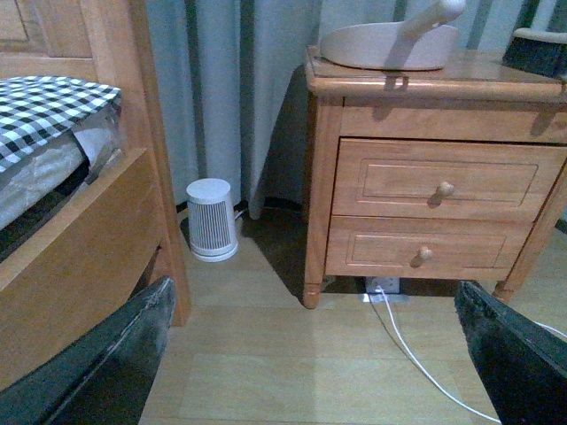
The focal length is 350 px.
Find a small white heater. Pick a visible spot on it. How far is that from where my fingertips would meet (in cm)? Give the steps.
Where the fingertips would meet: pixel (313, 292), depth ≈ 10.2 cm
Small white heater: pixel (213, 220), depth ≈ 88.7 cm
Ahead = object depth - fingertip depth = 88.7 - 10.2 = 78.5 cm
Right of the fingertips ≈ -18.4 cm
Down from the fingertips ≈ -1.3 cm
Total distance = √(ahead² + right² + down²) = √(78.5² + (-18.4)² + (-1.3)²) = 80.6 cm
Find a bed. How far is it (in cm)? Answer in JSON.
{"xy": [52, 116], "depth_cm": 36.6}
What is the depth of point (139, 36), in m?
0.477
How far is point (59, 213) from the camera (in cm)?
36.7
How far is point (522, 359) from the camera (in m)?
0.076
